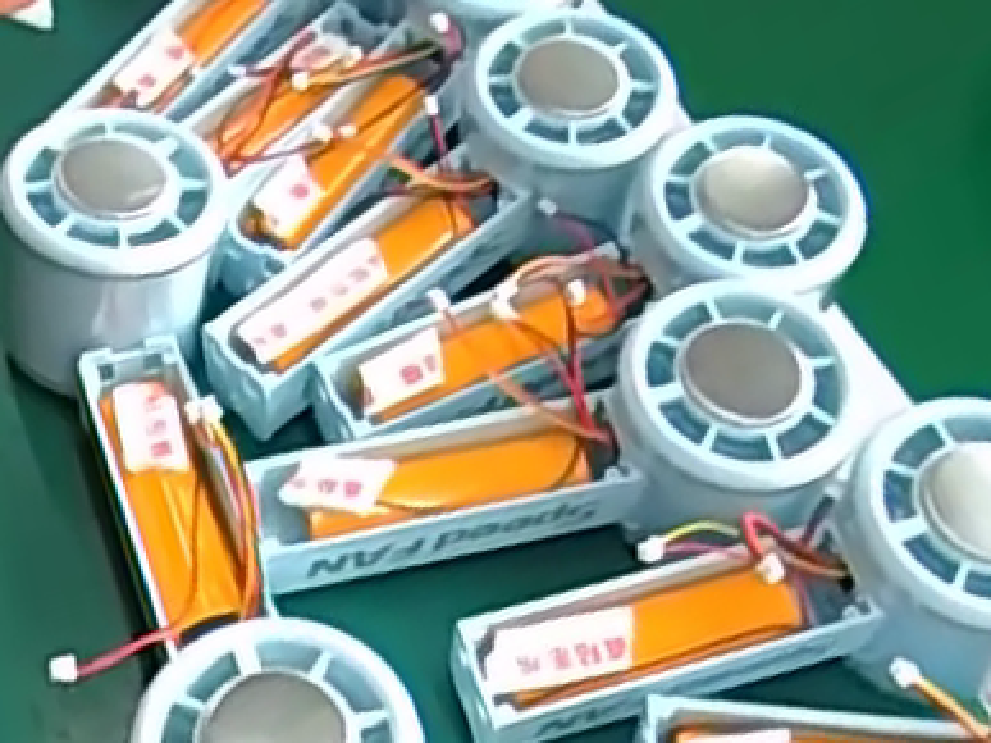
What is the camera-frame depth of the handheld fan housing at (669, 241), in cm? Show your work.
Edges: (310, 381), (860, 180)
Real size across the line of sight ≈ 15.4 cm
Size in pixels = √((860 − 310)² + (381 − 180)²) = 586 px
Focal length ≈ 1600 px
Distance = focal length × real size ÷ size in pixels = 1600 × 15.4 ÷ 586 = 42.0 cm
